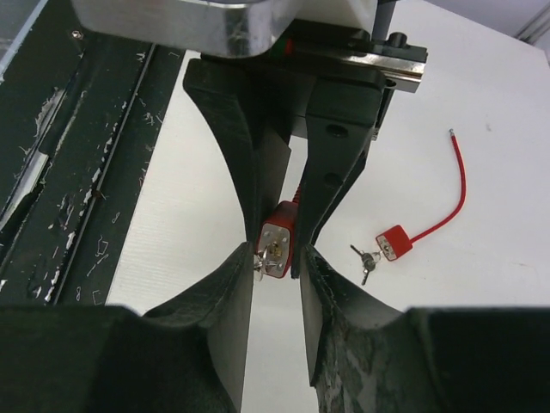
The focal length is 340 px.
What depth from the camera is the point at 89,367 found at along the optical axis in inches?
1.22

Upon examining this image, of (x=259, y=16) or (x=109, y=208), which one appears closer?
(x=259, y=16)

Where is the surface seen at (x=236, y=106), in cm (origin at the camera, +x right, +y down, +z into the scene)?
(-1.4, -3.6, 11.5)

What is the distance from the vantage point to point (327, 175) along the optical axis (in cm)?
13.5

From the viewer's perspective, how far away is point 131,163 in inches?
14.38

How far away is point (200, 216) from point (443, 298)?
0.995 ft

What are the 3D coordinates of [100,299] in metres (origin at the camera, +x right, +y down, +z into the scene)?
(-0.166, 0.083, 0.311)

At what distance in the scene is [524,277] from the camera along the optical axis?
45.5 centimetres

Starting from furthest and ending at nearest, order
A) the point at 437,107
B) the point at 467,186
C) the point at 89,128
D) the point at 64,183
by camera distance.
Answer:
1. the point at 437,107
2. the point at 467,186
3. the point at 89,128
4. the point at 64,183

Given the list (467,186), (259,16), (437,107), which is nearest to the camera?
(259,16)

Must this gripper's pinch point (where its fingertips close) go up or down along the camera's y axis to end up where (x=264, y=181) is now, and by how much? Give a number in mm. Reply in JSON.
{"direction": "up", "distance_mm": 32}

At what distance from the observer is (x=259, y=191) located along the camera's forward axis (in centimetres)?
15.8

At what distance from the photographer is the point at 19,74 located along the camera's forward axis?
0.35m

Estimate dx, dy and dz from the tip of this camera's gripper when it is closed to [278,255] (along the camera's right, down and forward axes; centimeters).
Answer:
(0.1, 0.4, 2.5)

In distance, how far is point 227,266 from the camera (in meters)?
0.11

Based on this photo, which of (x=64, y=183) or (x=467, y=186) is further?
(x=467, y=186)

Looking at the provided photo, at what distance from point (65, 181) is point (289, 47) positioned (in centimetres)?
30.6

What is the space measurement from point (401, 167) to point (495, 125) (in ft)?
0.78

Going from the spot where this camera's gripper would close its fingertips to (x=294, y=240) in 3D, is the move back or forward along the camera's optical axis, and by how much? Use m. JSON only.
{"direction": "forward", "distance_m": 0.022}

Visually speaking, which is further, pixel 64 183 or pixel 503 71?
pixel 503 71

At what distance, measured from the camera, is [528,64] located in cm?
67.8

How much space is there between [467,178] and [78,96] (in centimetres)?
52.0

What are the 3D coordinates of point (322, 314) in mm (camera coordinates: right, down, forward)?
(10, 23, 74)

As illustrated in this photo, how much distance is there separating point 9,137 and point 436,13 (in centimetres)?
73.1

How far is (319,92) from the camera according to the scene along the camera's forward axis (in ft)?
0.34

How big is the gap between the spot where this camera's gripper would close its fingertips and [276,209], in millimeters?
42

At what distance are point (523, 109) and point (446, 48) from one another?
18.1 cm
